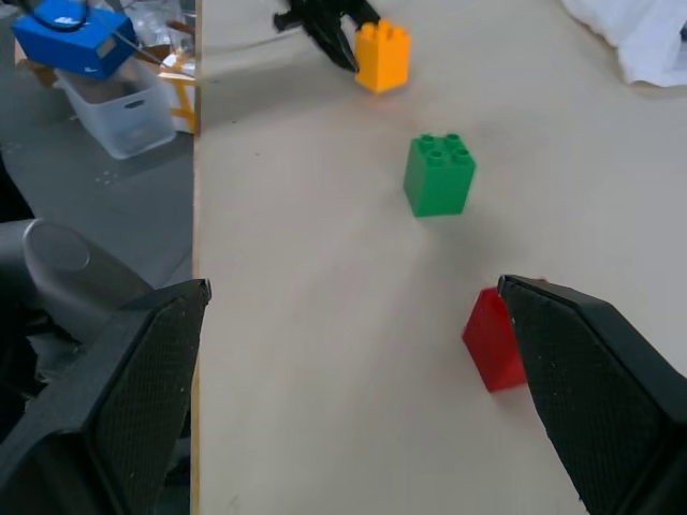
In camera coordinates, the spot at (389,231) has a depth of 10 in.
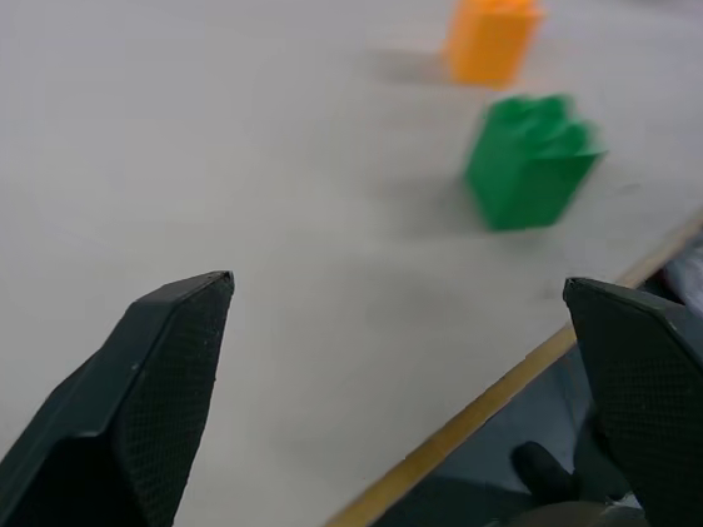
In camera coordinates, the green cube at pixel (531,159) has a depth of 7 in.
